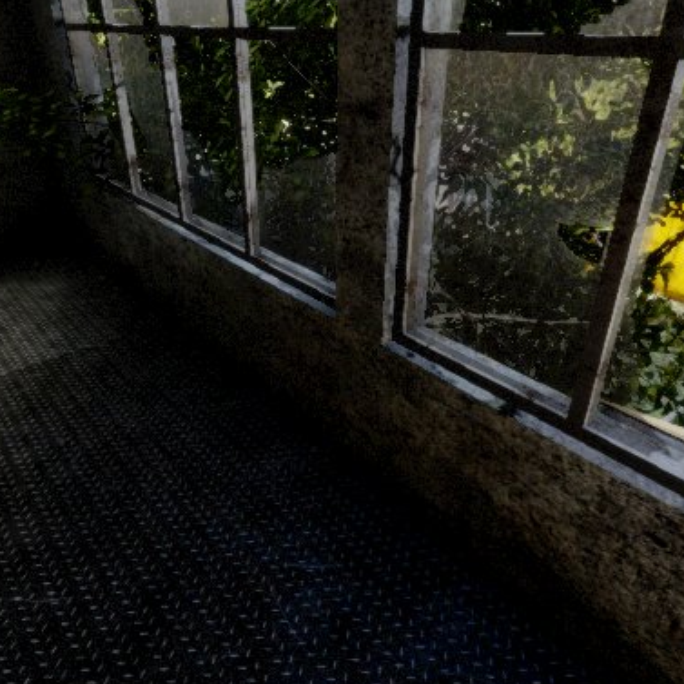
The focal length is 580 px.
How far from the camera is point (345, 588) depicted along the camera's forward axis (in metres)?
2.70

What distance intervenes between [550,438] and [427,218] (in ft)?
3.63

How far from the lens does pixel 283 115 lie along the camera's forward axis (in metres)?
5.91

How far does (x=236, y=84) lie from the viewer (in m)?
3.17

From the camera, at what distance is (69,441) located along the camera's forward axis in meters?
3.56

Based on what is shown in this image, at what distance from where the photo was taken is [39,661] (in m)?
2.37

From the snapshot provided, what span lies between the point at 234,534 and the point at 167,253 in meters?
2.42

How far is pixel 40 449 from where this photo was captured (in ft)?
11.5

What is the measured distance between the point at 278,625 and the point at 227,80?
4814mm

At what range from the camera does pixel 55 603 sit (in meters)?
2.60

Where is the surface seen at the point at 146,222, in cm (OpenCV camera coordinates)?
(-160, -98, 465)

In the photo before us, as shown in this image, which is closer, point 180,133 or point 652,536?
point 652,536

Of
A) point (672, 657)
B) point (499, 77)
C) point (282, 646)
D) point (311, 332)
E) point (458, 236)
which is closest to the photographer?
point (672, 657)

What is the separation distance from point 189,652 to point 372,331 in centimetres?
161

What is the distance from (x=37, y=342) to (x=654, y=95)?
454 cm

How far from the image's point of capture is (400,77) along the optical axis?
88.1 inches

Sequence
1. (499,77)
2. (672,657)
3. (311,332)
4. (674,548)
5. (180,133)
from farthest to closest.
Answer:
1. (499,77)
2. (180,133)
3. (311,332)
4. (672,657)
5. (674,548)

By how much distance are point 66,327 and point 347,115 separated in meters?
3.45

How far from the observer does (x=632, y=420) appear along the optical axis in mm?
2351

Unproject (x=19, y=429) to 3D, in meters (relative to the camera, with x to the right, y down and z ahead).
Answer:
(-2.07, 0.55, 3.66)

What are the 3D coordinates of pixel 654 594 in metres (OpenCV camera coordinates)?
(1.09, 0.88, 2.09)

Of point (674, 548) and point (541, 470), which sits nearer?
point (674, 548)
